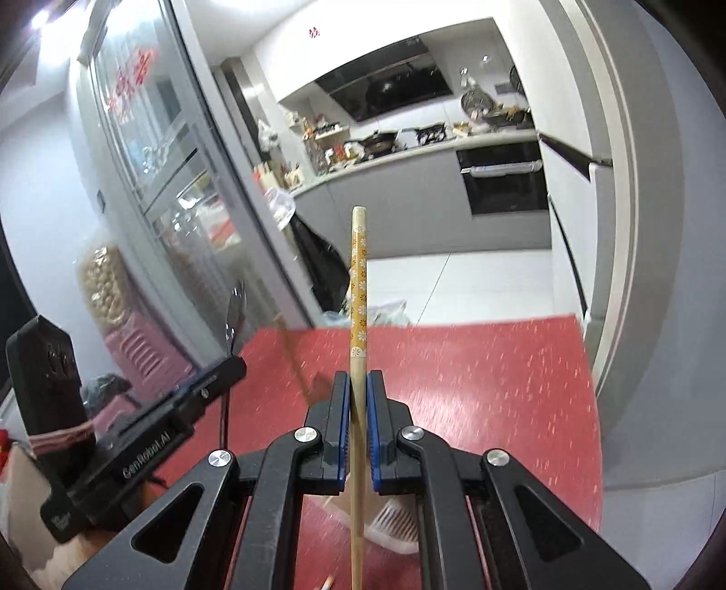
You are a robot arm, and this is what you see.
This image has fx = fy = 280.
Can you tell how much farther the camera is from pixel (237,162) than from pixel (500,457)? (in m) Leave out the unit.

0.425

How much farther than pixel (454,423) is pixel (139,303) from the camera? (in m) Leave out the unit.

0.873

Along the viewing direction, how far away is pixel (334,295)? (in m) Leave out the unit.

1.013

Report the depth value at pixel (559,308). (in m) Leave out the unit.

0.893

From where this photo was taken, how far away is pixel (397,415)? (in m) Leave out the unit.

0.094

